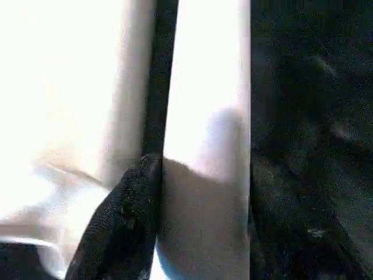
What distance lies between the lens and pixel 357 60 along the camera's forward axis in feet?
0.601

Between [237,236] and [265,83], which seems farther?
[265,83]

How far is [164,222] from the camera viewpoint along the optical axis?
8.9cm

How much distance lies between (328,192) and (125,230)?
0.151 meters

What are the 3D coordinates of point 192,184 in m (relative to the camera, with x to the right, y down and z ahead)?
(0.002, 0.016, 0.087)

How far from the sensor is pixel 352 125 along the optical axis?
168 millimetres

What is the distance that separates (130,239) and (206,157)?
4.0cm

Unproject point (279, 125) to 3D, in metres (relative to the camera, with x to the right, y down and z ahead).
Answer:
(0.076, -0.014, 0.188)

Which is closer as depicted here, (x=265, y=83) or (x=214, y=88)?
(x=214, y=88)

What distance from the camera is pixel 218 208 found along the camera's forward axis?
8.4 centimetres

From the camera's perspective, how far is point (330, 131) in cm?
17.2

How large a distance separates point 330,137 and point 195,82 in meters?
0.129

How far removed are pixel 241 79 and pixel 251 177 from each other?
0.132ft

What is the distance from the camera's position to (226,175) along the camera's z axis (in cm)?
8.6

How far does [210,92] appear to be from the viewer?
3.75 inches

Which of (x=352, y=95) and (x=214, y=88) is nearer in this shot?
(x=214, y=88)

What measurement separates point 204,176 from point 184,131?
2.0cm

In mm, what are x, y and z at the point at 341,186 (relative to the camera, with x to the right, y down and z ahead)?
(108, 31, 158)

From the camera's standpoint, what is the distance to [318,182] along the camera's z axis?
164 mm

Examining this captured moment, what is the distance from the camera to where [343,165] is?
0.163m

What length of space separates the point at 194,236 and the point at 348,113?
0.522ft
